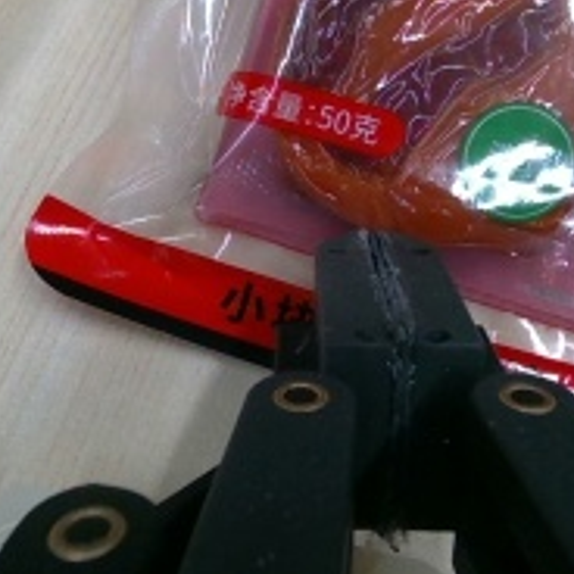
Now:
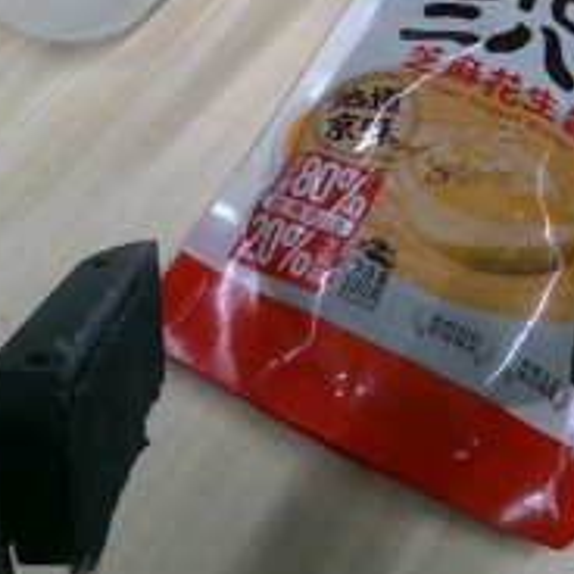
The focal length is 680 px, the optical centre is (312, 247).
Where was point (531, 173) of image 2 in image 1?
out of view
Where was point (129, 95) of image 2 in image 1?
out of view
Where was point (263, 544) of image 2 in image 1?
out of view
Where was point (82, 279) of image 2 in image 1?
on the gripper
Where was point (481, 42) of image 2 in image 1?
out of view
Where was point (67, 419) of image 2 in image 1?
on the gripper
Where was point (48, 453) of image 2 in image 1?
on the gripper
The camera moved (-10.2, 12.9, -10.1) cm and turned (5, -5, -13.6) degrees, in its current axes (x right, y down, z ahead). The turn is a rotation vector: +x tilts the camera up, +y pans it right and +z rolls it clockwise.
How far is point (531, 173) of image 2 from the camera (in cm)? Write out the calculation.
In image 1: out of view, so can't triangulate
Estimated depth ≈ 14.7 cm
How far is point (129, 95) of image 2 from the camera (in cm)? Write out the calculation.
In image 1: out of view, so can't triangulate
Estimated depth ≈ 16.7 cm
